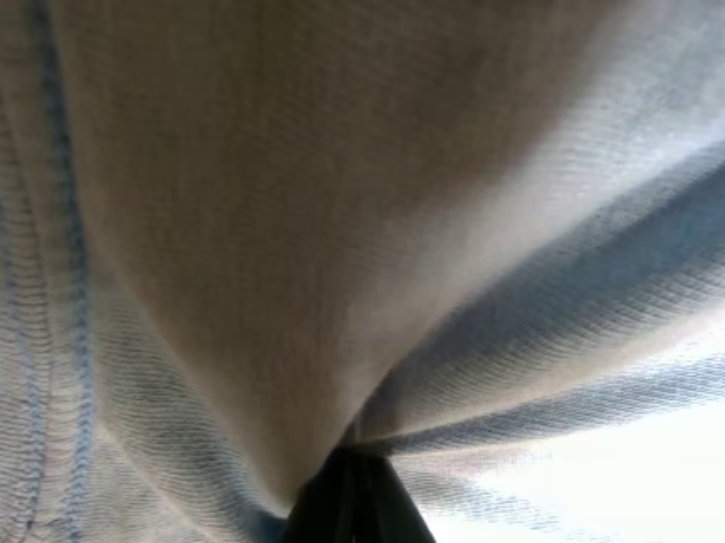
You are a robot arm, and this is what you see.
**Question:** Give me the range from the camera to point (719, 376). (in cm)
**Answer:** 8.4

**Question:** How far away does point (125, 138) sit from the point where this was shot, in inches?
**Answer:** 2.7

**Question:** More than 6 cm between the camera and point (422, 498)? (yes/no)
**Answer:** yes

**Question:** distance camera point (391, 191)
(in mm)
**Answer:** 70

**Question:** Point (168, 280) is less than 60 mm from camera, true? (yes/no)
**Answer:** no

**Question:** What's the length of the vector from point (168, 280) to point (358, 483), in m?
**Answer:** 0.042

